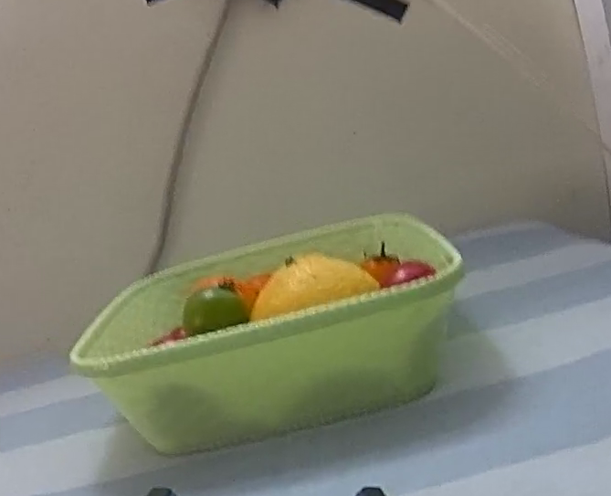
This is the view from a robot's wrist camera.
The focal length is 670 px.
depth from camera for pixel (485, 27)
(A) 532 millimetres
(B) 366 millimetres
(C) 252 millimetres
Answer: A
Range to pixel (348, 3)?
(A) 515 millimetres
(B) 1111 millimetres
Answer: A
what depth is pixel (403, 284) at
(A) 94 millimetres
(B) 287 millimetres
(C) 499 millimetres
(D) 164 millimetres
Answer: B
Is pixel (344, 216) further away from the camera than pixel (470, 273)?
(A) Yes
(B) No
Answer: A
